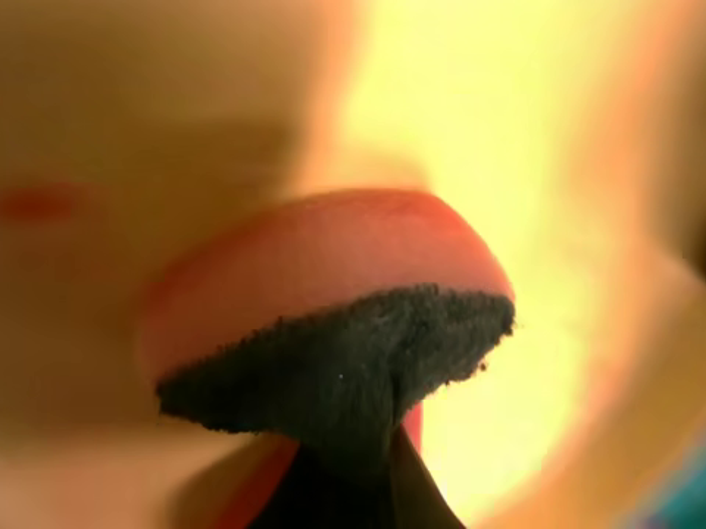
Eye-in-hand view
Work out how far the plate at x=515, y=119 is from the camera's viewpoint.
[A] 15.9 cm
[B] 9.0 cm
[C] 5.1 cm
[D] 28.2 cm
[B]

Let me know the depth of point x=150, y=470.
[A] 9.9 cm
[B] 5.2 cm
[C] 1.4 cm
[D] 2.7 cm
[A]

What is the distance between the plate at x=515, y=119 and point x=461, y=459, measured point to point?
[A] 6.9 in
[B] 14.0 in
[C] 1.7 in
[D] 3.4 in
[D]

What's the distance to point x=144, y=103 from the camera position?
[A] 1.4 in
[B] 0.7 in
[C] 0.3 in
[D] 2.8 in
[D]

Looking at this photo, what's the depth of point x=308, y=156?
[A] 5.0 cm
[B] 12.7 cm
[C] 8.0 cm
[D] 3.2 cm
[C]

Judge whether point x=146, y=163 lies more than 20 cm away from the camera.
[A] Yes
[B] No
[B]

